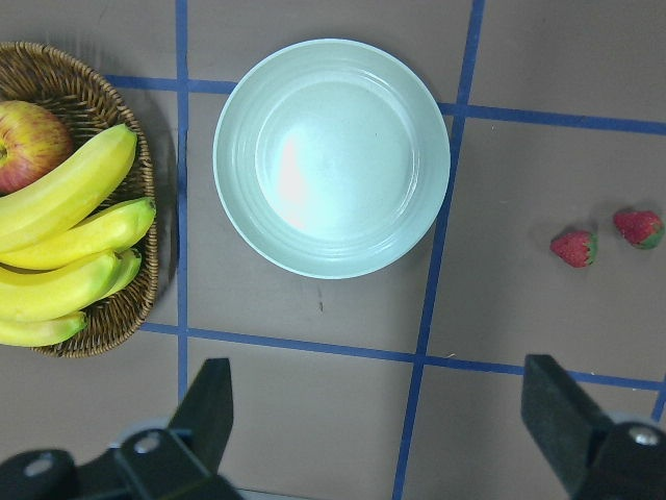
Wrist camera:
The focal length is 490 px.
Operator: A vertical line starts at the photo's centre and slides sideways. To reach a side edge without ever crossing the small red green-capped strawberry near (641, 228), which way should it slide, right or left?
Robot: Left.
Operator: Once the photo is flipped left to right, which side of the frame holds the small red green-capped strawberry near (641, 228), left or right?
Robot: Left.
